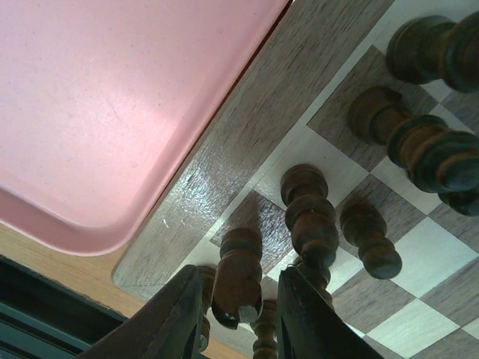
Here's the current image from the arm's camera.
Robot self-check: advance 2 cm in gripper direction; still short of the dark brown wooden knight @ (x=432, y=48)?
No
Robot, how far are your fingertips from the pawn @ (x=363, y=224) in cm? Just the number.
4.7
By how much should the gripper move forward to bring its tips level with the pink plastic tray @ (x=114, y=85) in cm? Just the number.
5.2
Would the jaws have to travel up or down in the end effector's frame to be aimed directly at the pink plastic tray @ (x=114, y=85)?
up
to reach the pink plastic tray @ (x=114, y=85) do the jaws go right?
No
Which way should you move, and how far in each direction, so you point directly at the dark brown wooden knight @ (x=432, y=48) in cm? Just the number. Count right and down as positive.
[4.7, -7.0]
